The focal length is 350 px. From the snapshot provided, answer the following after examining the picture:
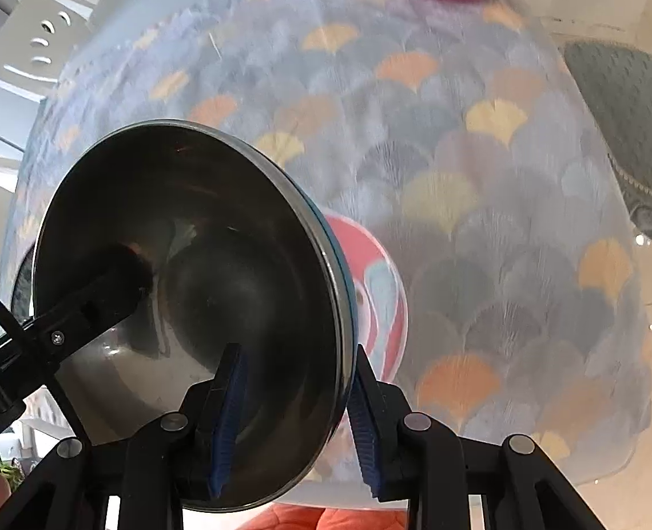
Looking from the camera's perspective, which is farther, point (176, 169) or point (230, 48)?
point (230, 48)

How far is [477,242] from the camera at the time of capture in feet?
0.757

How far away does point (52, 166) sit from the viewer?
0.377 meters

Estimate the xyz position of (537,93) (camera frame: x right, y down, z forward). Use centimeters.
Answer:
(18.8, -14.6, 23.9)

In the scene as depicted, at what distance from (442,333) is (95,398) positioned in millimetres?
203

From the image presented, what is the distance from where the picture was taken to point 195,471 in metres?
0.062

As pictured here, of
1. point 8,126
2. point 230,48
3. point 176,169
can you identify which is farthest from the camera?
point 8,126

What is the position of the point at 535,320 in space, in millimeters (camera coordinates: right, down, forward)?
(145, 38, 209)

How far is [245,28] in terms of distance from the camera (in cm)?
33.4

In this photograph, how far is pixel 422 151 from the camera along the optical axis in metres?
0.254

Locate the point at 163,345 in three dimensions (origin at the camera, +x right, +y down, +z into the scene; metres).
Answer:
(-0.066, 0.034, 0.132)

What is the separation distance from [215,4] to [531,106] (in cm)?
40.4

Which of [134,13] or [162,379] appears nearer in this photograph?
[162,379]

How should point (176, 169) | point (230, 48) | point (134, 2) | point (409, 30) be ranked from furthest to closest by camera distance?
point (134, 2) → point (230, 48) → point (409, 30) → point (176, 169)

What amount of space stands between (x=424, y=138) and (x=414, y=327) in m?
0.143

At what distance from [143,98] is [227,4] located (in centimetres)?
17.0

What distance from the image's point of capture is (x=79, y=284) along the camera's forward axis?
11.0cm

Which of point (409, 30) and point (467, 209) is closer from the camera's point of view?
point (467, 209)

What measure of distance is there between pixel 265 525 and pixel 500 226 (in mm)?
428

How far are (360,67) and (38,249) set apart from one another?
290 mm

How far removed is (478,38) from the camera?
262 millimetres

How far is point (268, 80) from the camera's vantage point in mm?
306

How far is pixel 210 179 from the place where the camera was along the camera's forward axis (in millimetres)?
113
